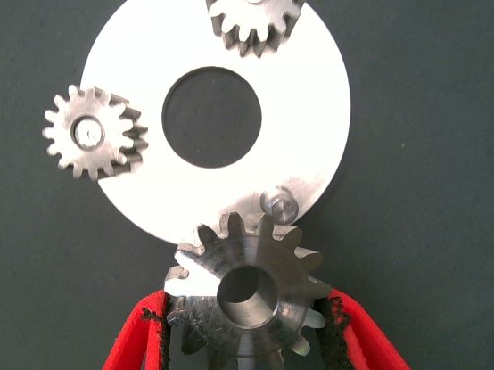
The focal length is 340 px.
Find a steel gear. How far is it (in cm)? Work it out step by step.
Location: (251, 22)
Edge pixels: (213, 27), (292, 27)
Size in the image = 292 - 213 = 79 px
Real size: about 3.6 cm
Depth = focal length * real size / size in the image = 340 * 3.6 / 79 = 15.5 cm
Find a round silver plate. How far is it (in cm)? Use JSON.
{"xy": [156, 40], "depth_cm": 17.0}
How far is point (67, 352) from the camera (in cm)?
21.4
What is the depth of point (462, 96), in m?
0.176
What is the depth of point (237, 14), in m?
0.142
